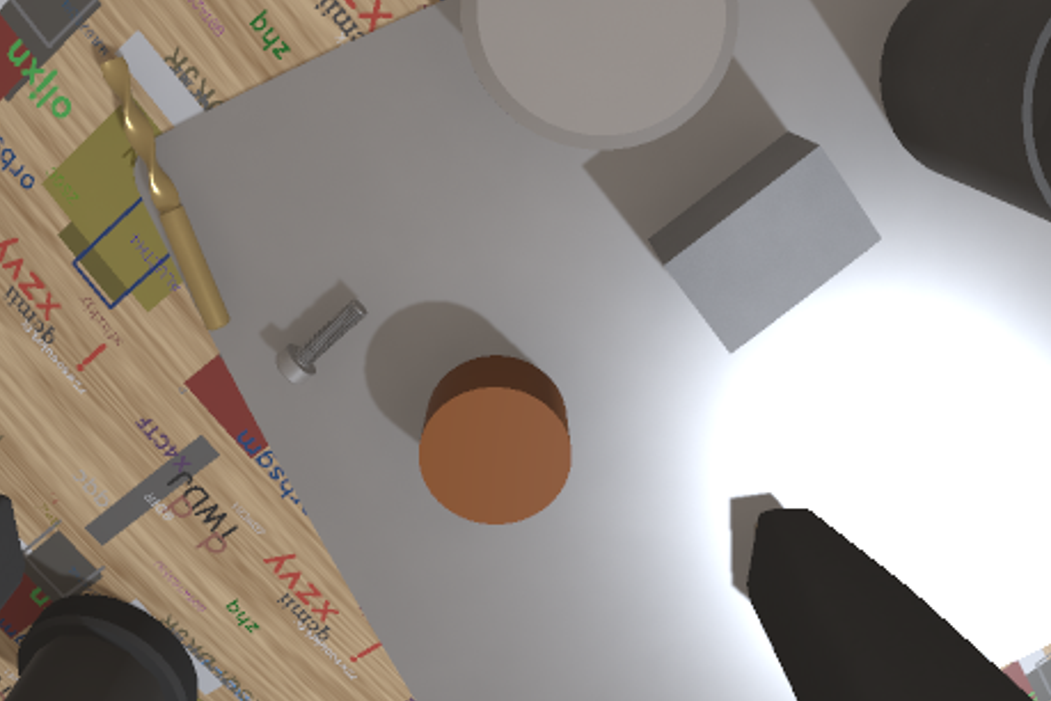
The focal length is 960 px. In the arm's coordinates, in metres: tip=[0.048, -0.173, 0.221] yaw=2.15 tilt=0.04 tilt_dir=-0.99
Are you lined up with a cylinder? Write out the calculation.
Cylinder: at (495, 440)
Where the gripper would land: (469, 177)
Offset right in the image: about 0.012 m
Offset up in the image: about -0.090 m
Image right, in the arm's axes = (cos(yaw), sin(yaw)) = (cos(2.15), sin(2.15)) = (-0.547, 0.837)
Image up, in the arm's axes = (-sin(yaw), cos(yaw)) = (-0.837, -0.547)
Move = offset right * image right + offset up * image up = 0.012 * (-0.547, 0.837) + (-0.090) * (-0.837, -0.547) = (0.069, 0.059) m
Goal = tip + move = (0.048, -0.173) + (0.069, 0.059) = (0.117, -0.114) m
Length of the move = sqrt(0.069^2 + 0.059^2) = 0.091 m
Lined up (within 0.02 m)? 0.091 >= 0.02, so no
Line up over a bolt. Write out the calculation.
Bolt: at (312, 349)
Where the gripper would land: (469, 177)
Offset right in the image: about -0.059 m
Offset up in the image: about -0.064 m
Image right, in the arm's axes = (cos(yaw), sin(yaw)) = (cos(2.15), sin(2.15)) = (-0.547, 0.837)
Image up, in the arm's axes = (-sin(yaw), cos(yaw)) = (-0.837, -0.547)
Move = offset right * image right + offset up * image up = -0.059 * (-0.547, 0.837) + (-0.064) * (-0.837, -0.547) = (0.086, -0.014) m
Goal = tip + move = (0.048, -0.173) + (0.086, -0.014) = (0.134, -0.187) m
Length of the move = sqrt(0.086^2 + (-0.014)^2) = 0.087 m
Lined up to begin with (within 0.02 m)? 0.087 >= 0.02, so no
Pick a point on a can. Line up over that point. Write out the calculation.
Can: at (598, 12)
Where the gripper would land: (469, 177)
Offset right in the image: about 0.034 m
Offset up in the image: about 0.059 m
Image right, in the arm's axes = (cos(yaw), sin(yaw)) = (cos(2.15), sin(2.15)) = (-0.547, 0.837)
Image up, in the arm's axes = (-sin(yaw), cos(yaw)) = (-0.837, -0.547)
Move = offset right * image right + offset up * image up = 0.034 * (-0.547, 0.837) + 0.059 * (-0.837, -0.547) = (-0.068, -0.004) m
Goal = tip + move = (0.048, -0.173) + (-0.068, -0.004) = (-0.020, -0.177) m
Length of the move = sqrt((-0.068)^2 + (-0.004)^2) = 0.068 m
Lined up to begin with (within 0.02 m)? 0.068 >= 0.02, so no
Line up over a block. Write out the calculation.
Block: at (765, 239)
Where the gripper would land: (469, 177)
Offset right in the image: about 0.101 m
Offset up in the image: about -0.011 m
Image right, in the arm's axes = (cos(yaw), sin(yaw)) = (cos(2.15), sin(2.15)) = (-0.547, 0.837)
Image up, in the arm's axes = (-sin(yaw), cos(yaw)) = (-0.837, -0.547)
Move = offset right * image right + offset up * image up = 0.101 * (-0.547, 0.837) + (-0.011) * (-0.837, -0.547) = (-0.046, 0.091) m
Goal = tip + move = (0.048, -0.173) + (-0.046, 0.091) = (0.002, -0.082) m
Length of the move = sqrt((-0.046)^2 + 0.091^2) = 0.102 m
Lined up to begin with (within 0.02 m)? 0.102 >= 0.02, so no
